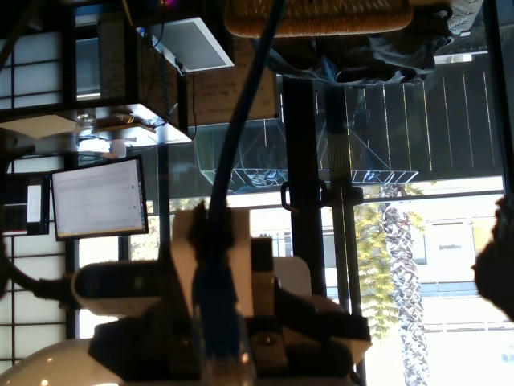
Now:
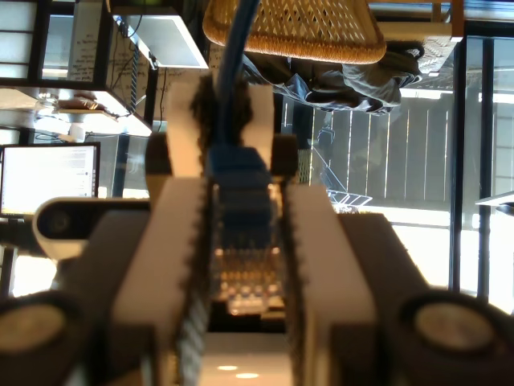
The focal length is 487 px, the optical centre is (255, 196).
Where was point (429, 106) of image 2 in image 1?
[464, 70]
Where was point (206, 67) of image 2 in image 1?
[231, 64]
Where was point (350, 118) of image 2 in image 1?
[383, 94]
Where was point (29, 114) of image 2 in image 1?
[70, 138]
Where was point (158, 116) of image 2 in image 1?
[192, 122]
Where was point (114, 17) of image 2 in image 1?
[137, 29]
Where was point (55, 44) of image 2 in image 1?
[85, 68]
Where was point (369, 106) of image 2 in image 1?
[403, 77]
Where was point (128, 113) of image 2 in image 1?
[163, 122]
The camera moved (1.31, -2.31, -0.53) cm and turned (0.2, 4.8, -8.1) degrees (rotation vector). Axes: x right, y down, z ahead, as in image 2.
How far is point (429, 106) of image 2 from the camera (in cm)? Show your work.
Match in image 1: (464, 70)
Lens distortion: small
Without the rotation = (464, 70) rotated by (-0.2, -4.8, 8.1) degrees = (432, 103)
Parallax in x = 432 - 429 = 3 px, too small to triangulate
Depth ~ 280.8 cm
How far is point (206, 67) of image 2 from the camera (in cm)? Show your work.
Match in image 1: (231, 64)
Lens distortion: small
Without the rotation = (231, 64) rotated by (-0.2, -4.8, 8.1) degrees = (209, 60)
Parallax in y = 60 - 67 = -7 px, too small to triangulate
Depth ~ 201.3 cm
